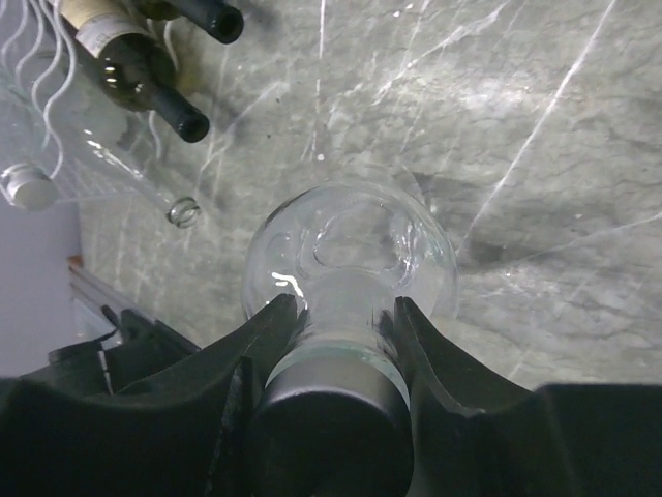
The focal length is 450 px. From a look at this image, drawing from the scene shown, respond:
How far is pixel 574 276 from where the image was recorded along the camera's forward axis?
25.5cm

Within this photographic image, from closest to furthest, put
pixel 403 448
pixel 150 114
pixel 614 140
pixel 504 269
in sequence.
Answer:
pixel 403 448
pixel 614 140
pixel 504 269
pixel 150 114

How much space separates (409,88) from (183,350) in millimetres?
432

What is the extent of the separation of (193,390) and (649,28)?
26.3 cm

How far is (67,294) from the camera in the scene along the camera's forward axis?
2.680 feet

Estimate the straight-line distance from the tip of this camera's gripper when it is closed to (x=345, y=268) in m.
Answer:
0.014

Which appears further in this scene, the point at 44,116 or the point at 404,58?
the point at 44,116

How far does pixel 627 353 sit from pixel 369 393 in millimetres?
232

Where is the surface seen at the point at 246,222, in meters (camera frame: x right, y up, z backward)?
(-0.083, 0.026, -0.454)

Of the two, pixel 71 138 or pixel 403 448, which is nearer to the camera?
pixel 403 448

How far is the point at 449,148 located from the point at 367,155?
0.225 feet

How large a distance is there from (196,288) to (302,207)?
1.322 feet

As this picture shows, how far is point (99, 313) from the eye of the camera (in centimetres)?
74.5

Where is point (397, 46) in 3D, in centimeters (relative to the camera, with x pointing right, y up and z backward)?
(4.6, 14.0, -30.7)

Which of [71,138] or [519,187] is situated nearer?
[519,187]

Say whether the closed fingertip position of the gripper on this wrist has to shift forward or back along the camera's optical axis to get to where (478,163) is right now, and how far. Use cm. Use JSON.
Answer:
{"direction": "forward", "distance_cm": 13.3}

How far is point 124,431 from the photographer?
48mm

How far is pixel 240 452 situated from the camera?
0.083 metres

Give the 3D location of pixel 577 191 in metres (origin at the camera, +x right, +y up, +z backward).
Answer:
(0.141, 0.033, -0.246)

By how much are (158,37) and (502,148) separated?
1.179 ft

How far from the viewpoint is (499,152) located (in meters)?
0.272

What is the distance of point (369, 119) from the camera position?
0.333 meters

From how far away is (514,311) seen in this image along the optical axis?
28.4 cm

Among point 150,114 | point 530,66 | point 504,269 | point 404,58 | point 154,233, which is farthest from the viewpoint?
point 154,233

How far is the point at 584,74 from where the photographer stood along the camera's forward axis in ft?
0.765

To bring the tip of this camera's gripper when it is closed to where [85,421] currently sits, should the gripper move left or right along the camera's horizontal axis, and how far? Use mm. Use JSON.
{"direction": "left", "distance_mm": 27}

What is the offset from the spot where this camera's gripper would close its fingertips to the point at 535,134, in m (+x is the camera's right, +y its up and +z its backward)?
(0.116, 0.086, -0.107)
